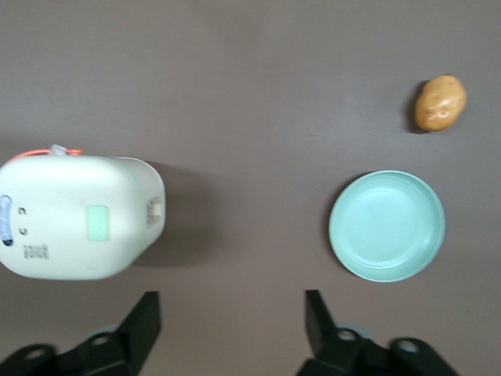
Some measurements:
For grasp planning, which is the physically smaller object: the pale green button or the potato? the pale green button
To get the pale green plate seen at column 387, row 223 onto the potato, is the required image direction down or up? up
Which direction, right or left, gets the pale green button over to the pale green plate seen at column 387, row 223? right
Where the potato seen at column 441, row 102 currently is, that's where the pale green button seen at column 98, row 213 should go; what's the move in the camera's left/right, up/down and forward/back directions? right: 0.487 m; up: 0.167 m; forward: 0.105 m
